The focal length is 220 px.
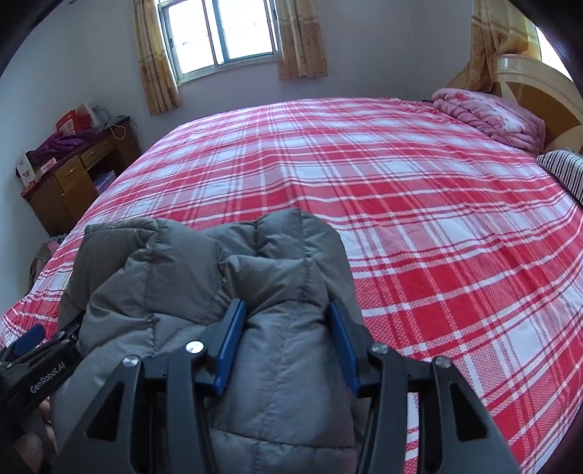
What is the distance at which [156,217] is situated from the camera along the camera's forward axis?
1.091 feet

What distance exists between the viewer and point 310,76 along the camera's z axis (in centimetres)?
140.5

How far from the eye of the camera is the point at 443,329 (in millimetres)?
146

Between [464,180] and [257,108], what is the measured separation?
100.2 cm

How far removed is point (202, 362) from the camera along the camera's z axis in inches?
2.73

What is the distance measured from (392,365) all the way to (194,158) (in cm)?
59.5

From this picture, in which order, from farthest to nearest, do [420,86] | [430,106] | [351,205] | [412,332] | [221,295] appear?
[420,86] > [430,106] > [351,205] > [412,332] > [221,295]

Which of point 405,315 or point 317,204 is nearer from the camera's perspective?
point 405,315

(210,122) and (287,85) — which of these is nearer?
(210,122)

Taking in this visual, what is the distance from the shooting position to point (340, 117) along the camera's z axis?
2.107 feet

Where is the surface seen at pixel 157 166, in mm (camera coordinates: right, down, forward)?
(-363, -235, 537)

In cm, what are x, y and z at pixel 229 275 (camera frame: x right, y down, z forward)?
(-3.0, 1.5, 12.0)

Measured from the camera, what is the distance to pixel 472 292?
0.160 metres

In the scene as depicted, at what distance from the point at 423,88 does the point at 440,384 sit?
2428mm

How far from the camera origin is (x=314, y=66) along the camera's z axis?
4.420 ft

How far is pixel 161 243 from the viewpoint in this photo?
0.385 feet

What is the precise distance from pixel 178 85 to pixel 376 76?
5.802ft

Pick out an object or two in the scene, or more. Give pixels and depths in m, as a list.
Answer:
- plaid bed [419,225]: 0.234 m
- grey puffer jacket [204,292]: 0.119 m
